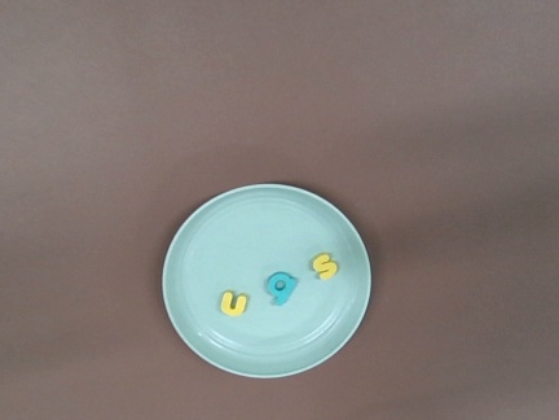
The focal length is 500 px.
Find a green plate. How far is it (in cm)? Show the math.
Location: (254, 231)
Endpoints: (163, 281), (370, 281)
Size in the image = 370 - 163 = 207 px
Actual size ≈ 19.9 cm
Depth = focal length × actual size / size in the image = 500 × 19.9 / 207 = 48.1 cm
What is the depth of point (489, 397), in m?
0.556
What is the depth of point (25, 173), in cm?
45.9
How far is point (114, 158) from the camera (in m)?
0.456
